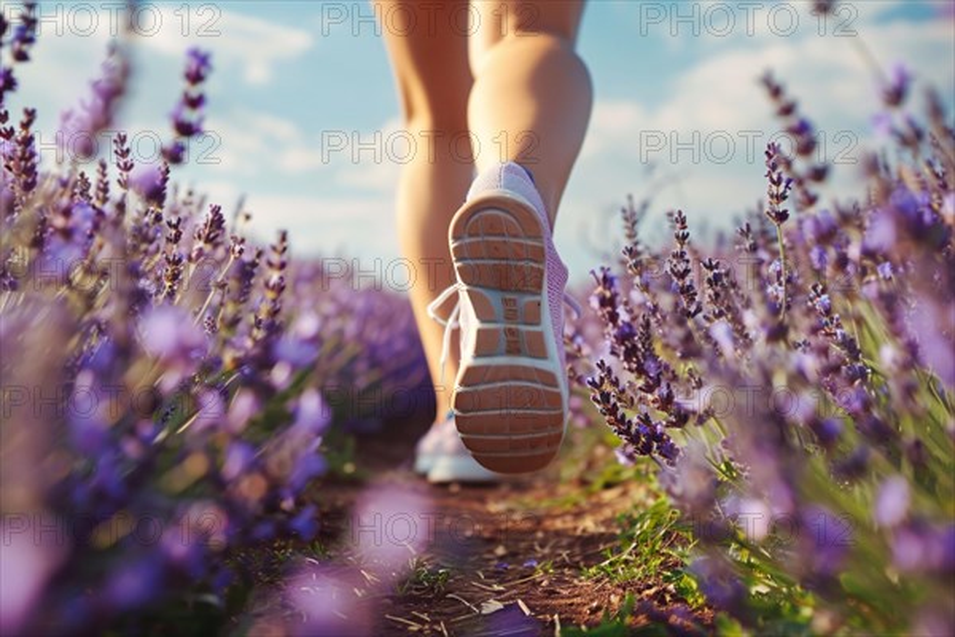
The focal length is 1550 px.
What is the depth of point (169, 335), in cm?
89.5
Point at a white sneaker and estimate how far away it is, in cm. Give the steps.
Location: (508, 325)
Edges: (502, 166), (514, 472)
Size in pixels = √((514 - 502)² + (472 - 166)²) = 306 px
True size ≈ 25.5 cm
Depth = focal length × true size / size in pixels = 1550 × 25.5 / 306 = 129.2 cm
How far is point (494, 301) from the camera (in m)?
1.291
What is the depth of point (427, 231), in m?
1.604
